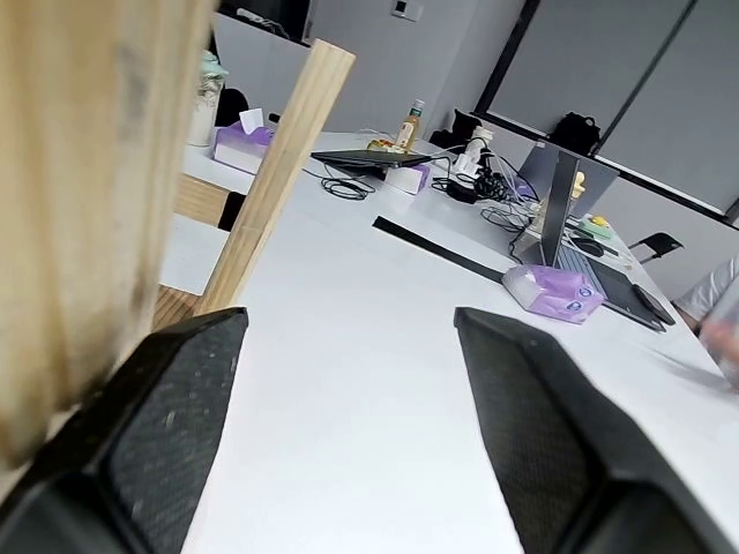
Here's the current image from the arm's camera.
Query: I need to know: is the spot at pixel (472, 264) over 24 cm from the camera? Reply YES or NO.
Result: YES
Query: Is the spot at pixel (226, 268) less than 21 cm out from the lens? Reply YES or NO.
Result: YES
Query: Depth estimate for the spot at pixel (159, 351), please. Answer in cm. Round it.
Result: 7 cm
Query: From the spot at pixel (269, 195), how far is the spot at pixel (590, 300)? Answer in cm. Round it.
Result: 54 cm
